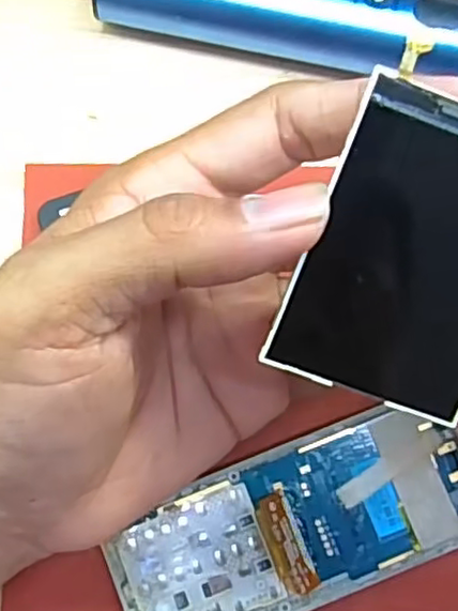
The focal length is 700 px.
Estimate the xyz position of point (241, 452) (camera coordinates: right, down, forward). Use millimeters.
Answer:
(4, 48, 234)

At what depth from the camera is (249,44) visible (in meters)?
0.252

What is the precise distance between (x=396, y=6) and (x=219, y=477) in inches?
6.66

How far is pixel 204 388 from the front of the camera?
185mm

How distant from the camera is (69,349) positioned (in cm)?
13.8

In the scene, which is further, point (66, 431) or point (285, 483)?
point (285, 483)

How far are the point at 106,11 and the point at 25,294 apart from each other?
153 millimetres

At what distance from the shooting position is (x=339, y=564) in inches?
9.01

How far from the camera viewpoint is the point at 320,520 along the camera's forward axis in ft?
0.755

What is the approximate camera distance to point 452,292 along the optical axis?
5.92 inches

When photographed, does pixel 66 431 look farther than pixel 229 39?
No

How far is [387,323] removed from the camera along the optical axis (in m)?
0.151

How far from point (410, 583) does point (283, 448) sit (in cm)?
6.0

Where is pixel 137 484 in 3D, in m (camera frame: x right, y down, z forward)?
(-0.023, 0.046, 0.179)

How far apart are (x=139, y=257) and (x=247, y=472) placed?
0.388 ft

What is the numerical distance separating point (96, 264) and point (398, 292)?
0.063 m

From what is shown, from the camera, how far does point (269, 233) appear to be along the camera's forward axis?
0.448 feet

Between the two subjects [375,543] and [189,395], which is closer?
[189,395]

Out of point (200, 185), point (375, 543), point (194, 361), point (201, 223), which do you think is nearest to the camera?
point (201, 223)

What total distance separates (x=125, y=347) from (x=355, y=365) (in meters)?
0.049

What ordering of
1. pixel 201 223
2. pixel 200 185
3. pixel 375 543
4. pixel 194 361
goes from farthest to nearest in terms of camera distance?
pixel 375 543 → pixel 194 361 → pixel 200 185 → pixel 201 223

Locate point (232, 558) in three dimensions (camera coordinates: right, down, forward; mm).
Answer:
(1, 81, 228)

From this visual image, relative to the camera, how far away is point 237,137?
16.0 cm
